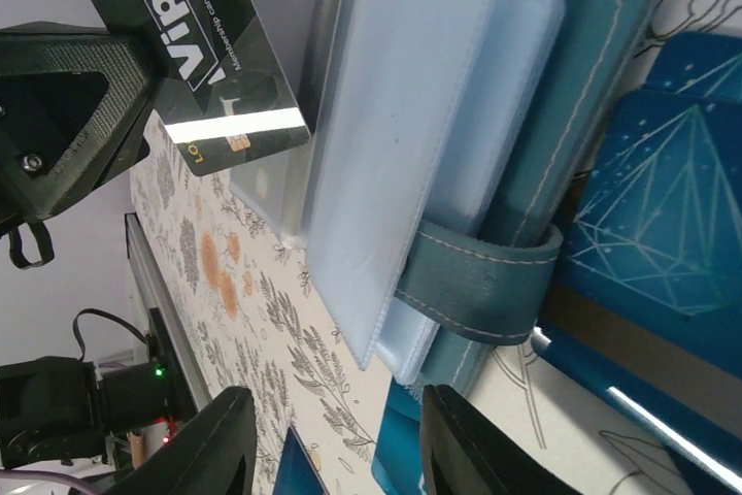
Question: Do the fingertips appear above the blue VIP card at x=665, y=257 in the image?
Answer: no

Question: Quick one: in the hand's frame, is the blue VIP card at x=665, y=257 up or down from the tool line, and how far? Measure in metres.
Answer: 0.040 metres up

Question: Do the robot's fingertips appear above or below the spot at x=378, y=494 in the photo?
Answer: above

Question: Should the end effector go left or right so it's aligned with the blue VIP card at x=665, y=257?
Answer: right

